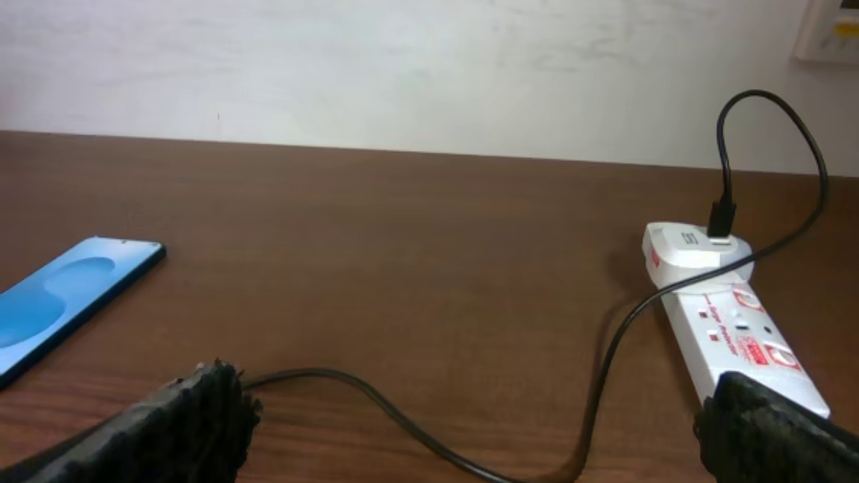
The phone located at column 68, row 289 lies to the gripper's left.
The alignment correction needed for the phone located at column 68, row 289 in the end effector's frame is 307 mm left and 131 mm down.
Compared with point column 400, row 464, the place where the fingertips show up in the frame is higher.
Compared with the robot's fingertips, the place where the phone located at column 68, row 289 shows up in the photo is higher.
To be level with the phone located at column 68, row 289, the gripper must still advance 230 mm.
